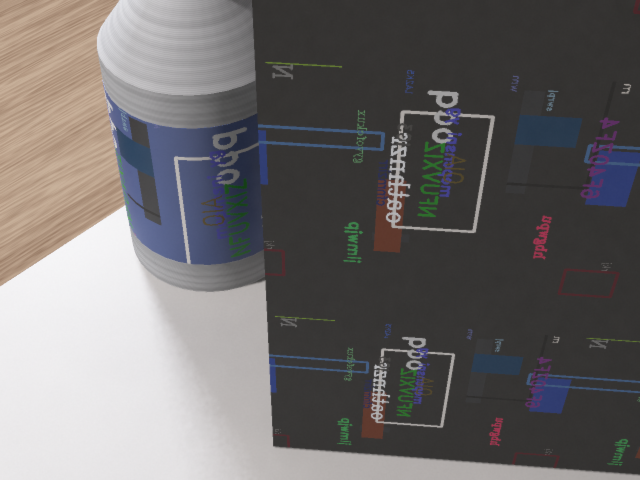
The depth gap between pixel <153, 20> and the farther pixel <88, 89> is one hundred forty-two centimetres.
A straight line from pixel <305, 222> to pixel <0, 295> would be seventeen centimetres long.
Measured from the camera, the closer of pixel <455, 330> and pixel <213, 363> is pixel <455, 330>.
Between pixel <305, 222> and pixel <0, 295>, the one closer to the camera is pixel <305, 222>.
